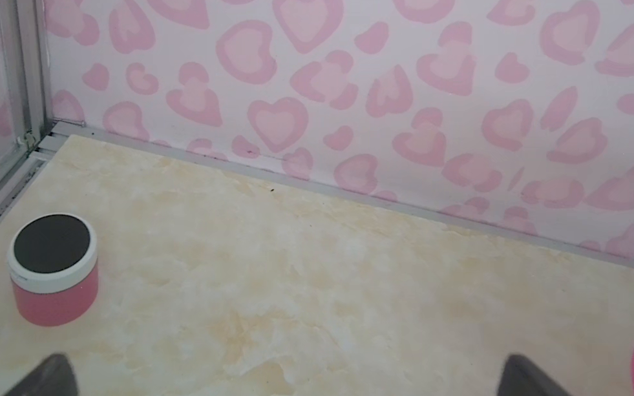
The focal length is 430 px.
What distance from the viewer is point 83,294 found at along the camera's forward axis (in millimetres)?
339

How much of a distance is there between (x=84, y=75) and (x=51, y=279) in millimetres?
273

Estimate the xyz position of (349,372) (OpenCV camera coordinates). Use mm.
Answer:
(25, 133, 390)

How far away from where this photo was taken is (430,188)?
0.58 m

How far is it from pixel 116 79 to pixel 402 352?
1.349ft

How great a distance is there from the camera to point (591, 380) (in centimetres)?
46.1

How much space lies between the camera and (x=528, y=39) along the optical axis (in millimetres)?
457

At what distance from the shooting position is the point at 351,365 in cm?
39.6

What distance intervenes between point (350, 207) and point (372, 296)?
4.41 inches

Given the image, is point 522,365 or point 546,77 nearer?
point 522,365

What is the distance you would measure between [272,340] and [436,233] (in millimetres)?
247

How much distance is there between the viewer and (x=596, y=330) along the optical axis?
19.96 inches

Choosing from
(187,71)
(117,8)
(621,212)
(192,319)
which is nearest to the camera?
(192,319)

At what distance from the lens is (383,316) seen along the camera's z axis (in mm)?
439

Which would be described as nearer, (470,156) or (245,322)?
(245,322)

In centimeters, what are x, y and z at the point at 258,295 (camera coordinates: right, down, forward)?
(-5.6, 8.2, 41.4)

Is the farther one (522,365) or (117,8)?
(117,8)

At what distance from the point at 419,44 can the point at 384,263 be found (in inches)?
8.80

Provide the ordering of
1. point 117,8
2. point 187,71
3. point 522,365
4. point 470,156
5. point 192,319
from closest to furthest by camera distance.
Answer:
point 522,365
point 192,319
point 117,8
point 187,71
point 470,156

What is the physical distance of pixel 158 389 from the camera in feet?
1.10

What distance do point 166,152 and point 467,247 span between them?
1.236ft

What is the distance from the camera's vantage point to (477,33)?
45.3 centimetres

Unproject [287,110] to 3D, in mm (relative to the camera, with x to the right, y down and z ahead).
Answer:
(-37, -100, 509)
